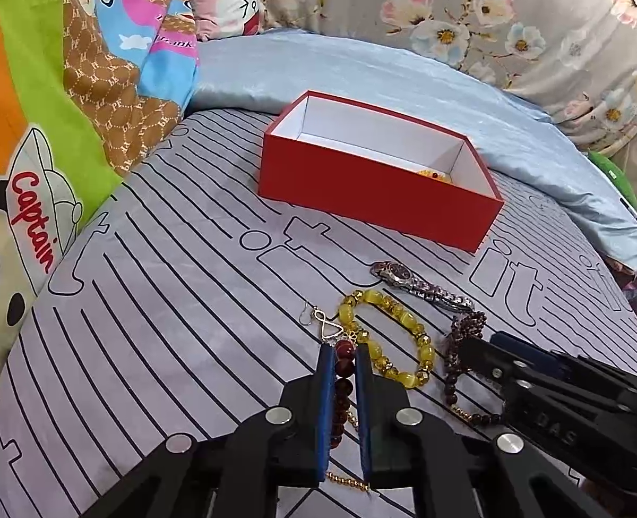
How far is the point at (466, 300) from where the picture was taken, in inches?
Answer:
Maybe 9.8 inches.
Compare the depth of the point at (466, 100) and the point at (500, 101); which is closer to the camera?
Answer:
It's the point at (466, 100).
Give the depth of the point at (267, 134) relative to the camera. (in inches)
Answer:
Roughly 10.4 inches.
